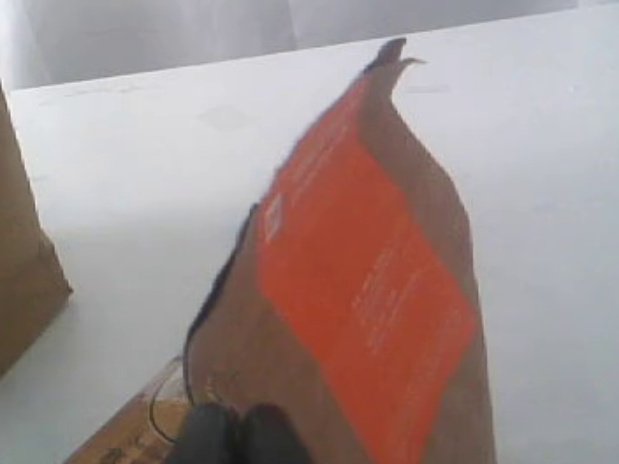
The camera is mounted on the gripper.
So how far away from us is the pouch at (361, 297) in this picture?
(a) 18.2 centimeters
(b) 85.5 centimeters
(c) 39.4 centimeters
a
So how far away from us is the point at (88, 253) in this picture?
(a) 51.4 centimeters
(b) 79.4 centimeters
a
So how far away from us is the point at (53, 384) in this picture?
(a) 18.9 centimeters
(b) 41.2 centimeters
b
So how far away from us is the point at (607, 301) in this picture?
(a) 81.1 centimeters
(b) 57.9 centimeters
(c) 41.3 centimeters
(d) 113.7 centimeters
c
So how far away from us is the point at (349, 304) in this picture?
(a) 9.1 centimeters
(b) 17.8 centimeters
b
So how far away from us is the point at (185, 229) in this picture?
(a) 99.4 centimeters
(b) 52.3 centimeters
b
